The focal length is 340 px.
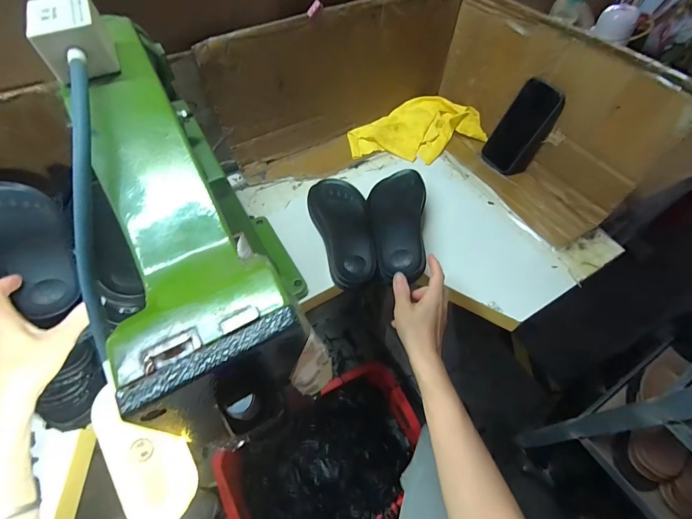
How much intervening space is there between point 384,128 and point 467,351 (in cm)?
91.0

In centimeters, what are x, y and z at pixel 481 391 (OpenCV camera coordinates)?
(48.7, 47.4, 121.1)

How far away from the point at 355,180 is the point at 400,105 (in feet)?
0.888

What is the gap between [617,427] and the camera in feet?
2.046

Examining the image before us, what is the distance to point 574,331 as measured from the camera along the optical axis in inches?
54.61

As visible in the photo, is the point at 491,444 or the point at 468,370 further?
the point at 468,370

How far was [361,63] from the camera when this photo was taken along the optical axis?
2.269ft

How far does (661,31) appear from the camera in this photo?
106.0cm

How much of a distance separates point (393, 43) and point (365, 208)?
1.215ft

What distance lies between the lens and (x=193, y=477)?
18.5cm

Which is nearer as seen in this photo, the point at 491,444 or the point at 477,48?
the point at 477,48

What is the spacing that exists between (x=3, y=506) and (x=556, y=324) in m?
1.667

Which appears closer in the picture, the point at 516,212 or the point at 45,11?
the point at 45,11

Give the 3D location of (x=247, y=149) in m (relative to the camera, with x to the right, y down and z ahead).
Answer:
(-0.203, -0.227, 0.695)

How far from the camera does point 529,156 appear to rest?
2.238 ft

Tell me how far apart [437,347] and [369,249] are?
0.188 metres

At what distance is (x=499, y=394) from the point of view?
3.826ft

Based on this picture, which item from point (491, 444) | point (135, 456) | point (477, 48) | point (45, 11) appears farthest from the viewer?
point (491, 444)

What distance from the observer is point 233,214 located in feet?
1.476

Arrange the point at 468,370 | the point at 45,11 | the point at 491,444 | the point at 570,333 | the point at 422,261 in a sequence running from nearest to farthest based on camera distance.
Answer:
the point at 45,11 < the point at 422,261 < the point at 491,444 < the point at 468,370 < the point at 570,333

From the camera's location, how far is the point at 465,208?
69.0cm

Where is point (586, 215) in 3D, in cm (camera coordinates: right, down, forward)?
(44.9, -8.2, 62.8)

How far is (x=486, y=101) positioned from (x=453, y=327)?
2.866 feet
